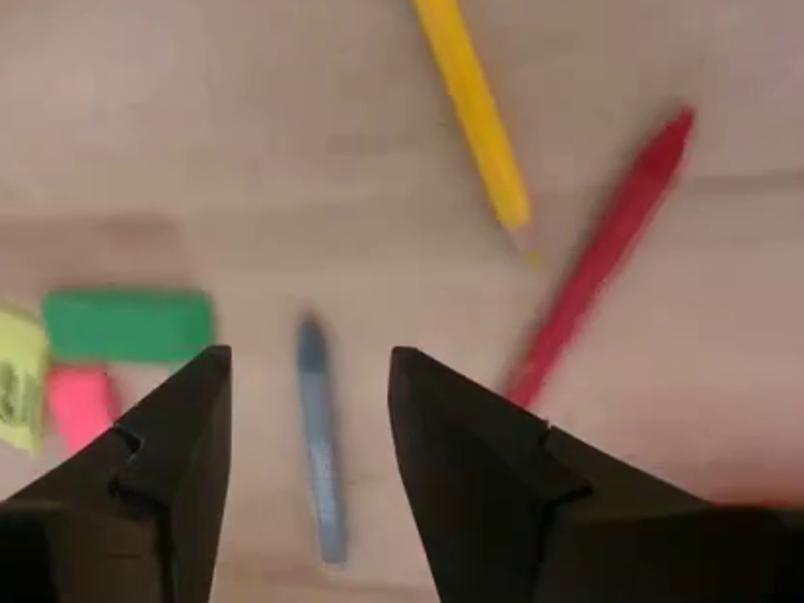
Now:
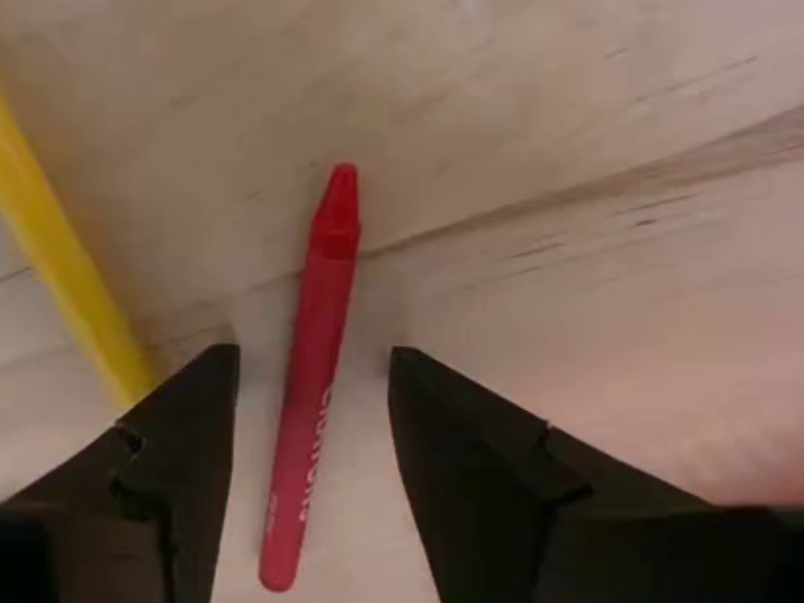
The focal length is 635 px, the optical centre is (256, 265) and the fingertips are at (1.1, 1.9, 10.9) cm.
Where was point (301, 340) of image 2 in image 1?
[597, 241]
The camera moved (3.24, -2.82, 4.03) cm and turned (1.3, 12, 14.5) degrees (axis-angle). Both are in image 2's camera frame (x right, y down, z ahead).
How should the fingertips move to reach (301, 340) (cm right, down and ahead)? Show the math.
Match in image 1: (597, 241)
Lens distortion: small
Corrected for the turn = (597, 241) rotated by (-1.3, -12, -14.5) degrees = (428, 195)
Shift in y = 195 - 340 = -145 px
Pixels from centre = 195 - 265 = -70 px
Depth = (focal length * move down - pixels from centre * move ahead) / shift = (635 * (-2.82) - (-70) * 4.03) / (-145) = (-1790.7 - (-282.1)) / (-145) = -1508.6 / (-145) = 10.4 cm
Right of the camera = (x - centre x) * depth / focal length = (301 - 256) * 10.4 / 635 = 0.7 cm
Down from the camera = (y - centre y) * depth / focal length = (340 - 265) * 10.4 / 635 = 1.2 cm
Offset = (right, down, depth) - fingertips = (0.7, 1.2, 10.4) - (1.1, 1.9, 10.9) = (-0.4, -0.7, -0.5) cm
Is that point where the fingertips would close? yes
